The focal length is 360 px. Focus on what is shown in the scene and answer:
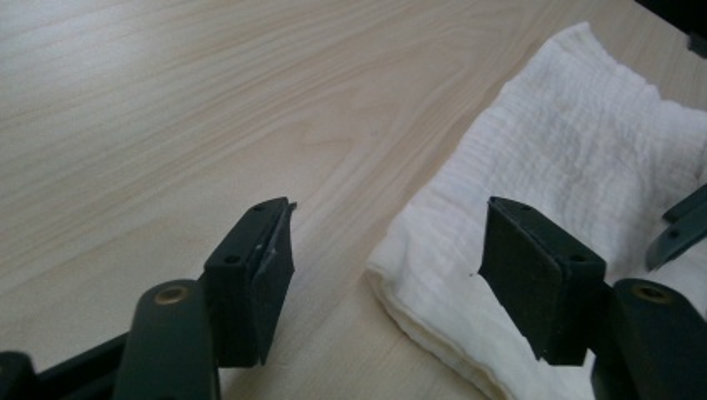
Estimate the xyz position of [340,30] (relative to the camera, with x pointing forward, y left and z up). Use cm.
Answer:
(22.0, 0.8, 10.4)

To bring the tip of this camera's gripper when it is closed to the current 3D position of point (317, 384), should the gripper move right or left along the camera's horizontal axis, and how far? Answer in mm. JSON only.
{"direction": "left", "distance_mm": 21}

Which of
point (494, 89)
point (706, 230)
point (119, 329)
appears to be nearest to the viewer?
point (119, 329)

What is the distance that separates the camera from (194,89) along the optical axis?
0.166 metres

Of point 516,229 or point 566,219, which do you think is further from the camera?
point 566,219

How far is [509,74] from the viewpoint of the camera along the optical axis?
251 millimetres

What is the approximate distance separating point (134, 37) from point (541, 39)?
289 millimetres

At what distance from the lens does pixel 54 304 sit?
0.110 metres

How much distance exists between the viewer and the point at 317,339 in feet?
0.414

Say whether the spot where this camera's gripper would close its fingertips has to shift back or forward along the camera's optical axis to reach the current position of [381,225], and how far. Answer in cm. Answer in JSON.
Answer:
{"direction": "forward", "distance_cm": 4.3}

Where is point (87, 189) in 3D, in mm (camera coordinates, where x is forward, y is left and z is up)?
(130, 96, 4)

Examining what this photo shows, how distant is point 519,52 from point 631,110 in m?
0.091

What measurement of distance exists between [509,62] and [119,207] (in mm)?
256

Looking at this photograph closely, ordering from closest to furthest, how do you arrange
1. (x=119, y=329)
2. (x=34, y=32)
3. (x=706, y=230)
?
1. (x=119, y=329)
2. (x=706, y=230)
3. (x=34, y=32)

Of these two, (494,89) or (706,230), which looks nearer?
(706,230)

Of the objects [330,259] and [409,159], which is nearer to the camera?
[330,259]

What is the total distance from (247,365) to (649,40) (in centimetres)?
46.6

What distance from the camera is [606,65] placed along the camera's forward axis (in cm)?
28.5

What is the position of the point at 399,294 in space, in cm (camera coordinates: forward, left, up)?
(13.6, -1.7, -3.5)

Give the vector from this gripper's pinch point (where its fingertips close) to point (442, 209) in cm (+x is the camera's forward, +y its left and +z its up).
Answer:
(5.0, -3.0, 0.3)

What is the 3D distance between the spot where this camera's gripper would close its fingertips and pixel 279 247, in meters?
0.039

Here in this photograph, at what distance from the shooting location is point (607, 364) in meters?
0.063

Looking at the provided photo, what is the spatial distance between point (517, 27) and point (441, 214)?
8.52 inches

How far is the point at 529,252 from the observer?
0.257 ft

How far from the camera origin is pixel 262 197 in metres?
0.148

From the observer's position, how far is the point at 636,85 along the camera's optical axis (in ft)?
0.910

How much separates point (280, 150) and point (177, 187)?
4.6cm
